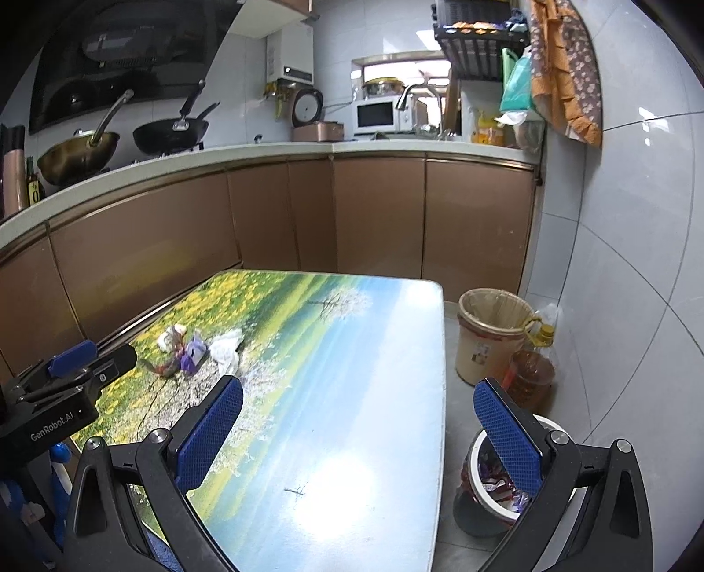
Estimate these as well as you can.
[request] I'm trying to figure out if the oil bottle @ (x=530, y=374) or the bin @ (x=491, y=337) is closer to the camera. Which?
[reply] The oil bottle.
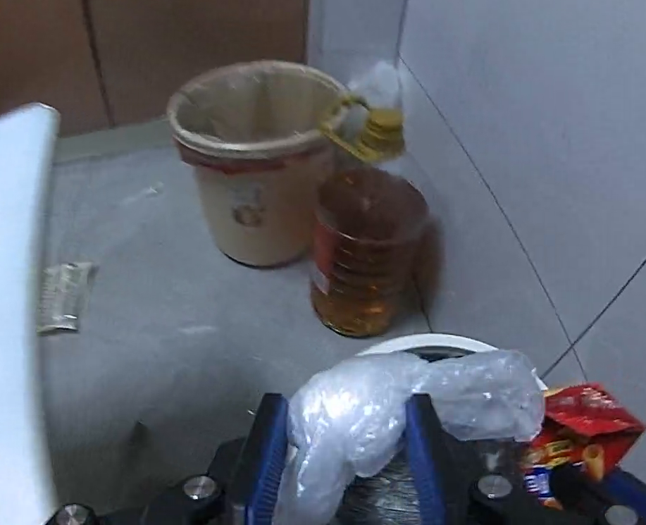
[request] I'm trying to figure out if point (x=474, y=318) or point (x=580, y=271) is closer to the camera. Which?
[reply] Point (x=580, y=271).
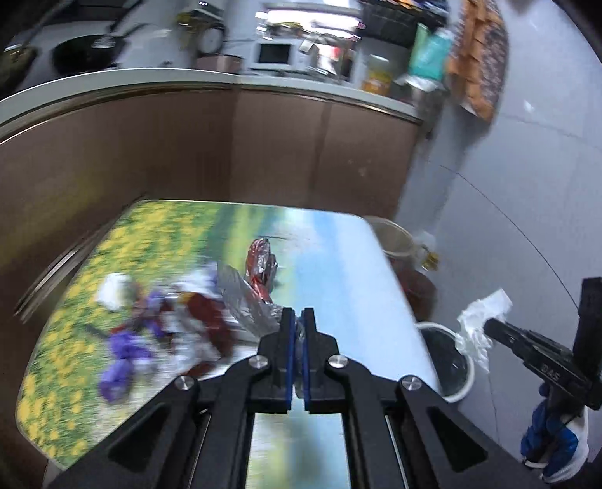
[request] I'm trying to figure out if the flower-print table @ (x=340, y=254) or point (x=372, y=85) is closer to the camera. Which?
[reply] The flower-print table @ (x=340, y=254).
